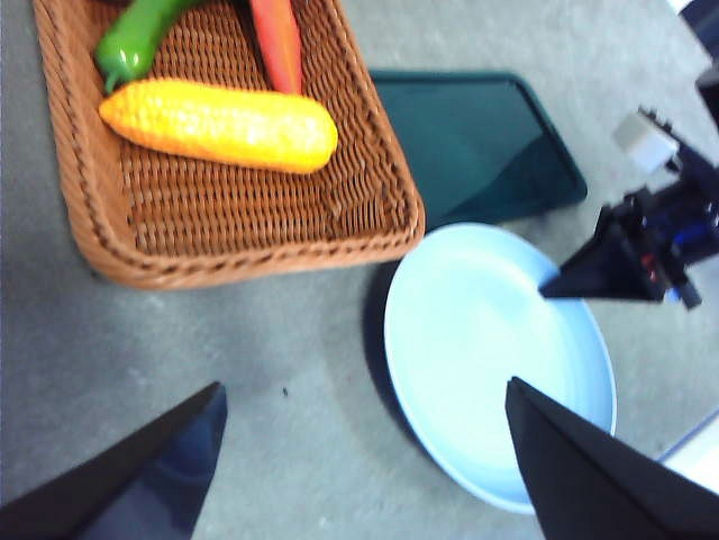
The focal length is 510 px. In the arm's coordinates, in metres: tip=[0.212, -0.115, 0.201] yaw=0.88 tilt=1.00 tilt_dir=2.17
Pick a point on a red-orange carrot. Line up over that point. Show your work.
Red-orange carrot: pixel (278, 38)
Where the gripper would land: (228, 508)
Gap right in the image ≈ -0.021 m, ignoring height (the point only appears right of the landing spot because of the viewpoint)
Gap up in the image ≈ 0.299 m
Image right, in the arm's axes = (cos(yaw), sin(yaw)) = (cos(0.88), sin(0.88)) = (0.637, 0.771)
Image up, in the arm's axes = (-sin(yaw), cos(yaw)) = (-0.771, 0.637)
Move = gap right · image right + gap up · image up = -0.021 · (0.637, 0.771) + 0.299 · (-0.771, 0.637) = (-0.244, 0.174) m
New position = tip + move = (0.212, -0.115) + (-0.244, 0.174) = (-0.032, 0.059) m
Distance to move = √((-0.244)² + 0.174²) = 0.300 m
Lined up before the move (within 0.02 m)? 0.300 ≥ 0.02, so no
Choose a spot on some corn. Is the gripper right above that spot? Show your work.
Corn: pixel (219, 125)
Where the gripper would land: (228, 508)
Gap right in the image ≈ -0.047 m
Gap up in the image ≈ 0.193 m
Image right, in the arm's axes = (cos(yaw), sin(yaw)) = (cos(0.88), sin(0.88)) = (0.637, 0.771)
Image up, in the arm's axes = (-sin(yaw), cos(yaw)) = (-0.771, 0.637)
Move = gap right · image right + gap up · image up = -0.047 · (0.637, 0.771) + 0.193 · (-0.771, 0.637) = (-0.179, 0.087) m
New position = tip + move = (0.212, -0.115) + (-0.179, 0.087) = (0.033, -0.028) m
Distance to move = √((-0.179)² + 0.087²) = 0.199 m
Lined up (within 0.02 m)? 0.199 ≥ 0.02, so no
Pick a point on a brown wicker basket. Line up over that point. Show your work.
Brown wicker basket: pixel (226, 236)
Where the gripper would land: (228, 508)
Gap right in the image ≈ -0.028 m
Gap up in the image ≈ 0.149 m
Image right, in the arm's axes = (cos(yaw), sin(yaw)) = (cos(0.88), sin(0.88)) = (0.637, 0.771)
Image up, in the arm's axes = (-sin(yaw), cos(yaw)) = (-0.771, 0.637)
Move = gap right · image right + gap up · image up = -0.028 · (0.637, 0.771) + 0.149 · (-0.771, 0.637) = (-0.133, 0.073) m
New position = tip + move = (0.212, -0.115) + (-0.133, 0.073) = (0.079, -0.042) m
Distance to move = √((-0.133)² + 0.073²) = 0.152 m
Lined up before the move (within 0.02 m)? 0.152 ≥ 0.02, so no
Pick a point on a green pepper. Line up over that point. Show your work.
Green pepper: pixel (140, 38)
Where the gripper would land: (228, 508)
Gap right in the image ≈ -0.103 m
Gap up in the image ≈ 0.252 m
Image right, in the arm's axes = (cos(yaw), sin(yaw)) = (cos(0.88), sin(0.88)) = (0.637, 0.771)
Image up, in the arm's axes = (-sin(yaw), cos(yaw)) = (-0.771, 0.637)
Move = gap right · image right + gap up · image up = -0.103 · (0.637, 0.771) + 0.252 · (-0.771, 0.637) = (-0.260, 0.081) m
New position = tip + move = (0.212, -0.115) + (-0.260, 0.081) = (-0.048, -0.034) m
Distance to move = √((-0.260)² + 0.081²) = 0.272 m
Lined up before the move (within 0.02 m)? 0.272 ≥ 0.02, so no
